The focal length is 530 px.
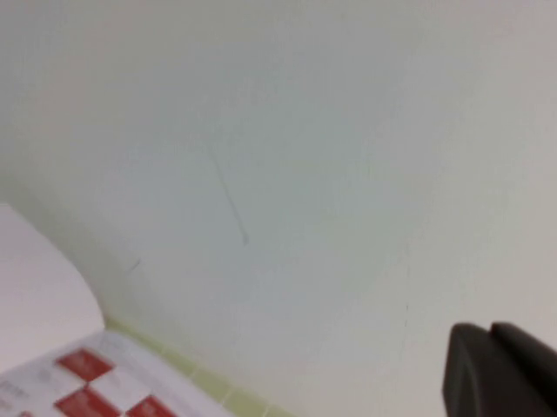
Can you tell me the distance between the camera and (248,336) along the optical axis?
1.952 feet

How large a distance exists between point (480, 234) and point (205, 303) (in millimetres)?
306

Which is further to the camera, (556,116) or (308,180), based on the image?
(308,180)

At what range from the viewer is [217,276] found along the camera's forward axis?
58.8 cm

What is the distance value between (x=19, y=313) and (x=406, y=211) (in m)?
0.396

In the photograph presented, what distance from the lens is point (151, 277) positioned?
24.56 inches

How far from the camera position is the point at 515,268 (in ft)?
1.534

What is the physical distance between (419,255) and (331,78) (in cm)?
18.1

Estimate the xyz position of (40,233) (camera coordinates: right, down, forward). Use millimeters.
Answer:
(-286, 16, 643)

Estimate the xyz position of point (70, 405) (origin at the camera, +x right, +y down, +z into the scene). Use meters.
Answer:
(-0.184, 0.166, 0.475)

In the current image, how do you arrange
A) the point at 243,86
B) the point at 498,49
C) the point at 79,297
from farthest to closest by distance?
the point at 79,297 > the point at 243,86 > the point at 498,49

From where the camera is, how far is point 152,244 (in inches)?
23.98

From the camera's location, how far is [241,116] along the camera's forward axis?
0.518 meters

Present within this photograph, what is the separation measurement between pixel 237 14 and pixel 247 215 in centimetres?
19.5

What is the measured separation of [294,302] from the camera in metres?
0.559

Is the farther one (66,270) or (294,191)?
(66,270)

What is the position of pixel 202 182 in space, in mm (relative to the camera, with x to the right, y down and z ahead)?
(-80, -40, 561)

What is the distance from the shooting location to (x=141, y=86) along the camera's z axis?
1.839 ft

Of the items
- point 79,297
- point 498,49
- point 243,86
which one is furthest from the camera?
point 79,297

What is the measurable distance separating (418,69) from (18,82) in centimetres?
44.0

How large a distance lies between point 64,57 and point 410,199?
1.292ft

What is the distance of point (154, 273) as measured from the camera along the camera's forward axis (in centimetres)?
62.0
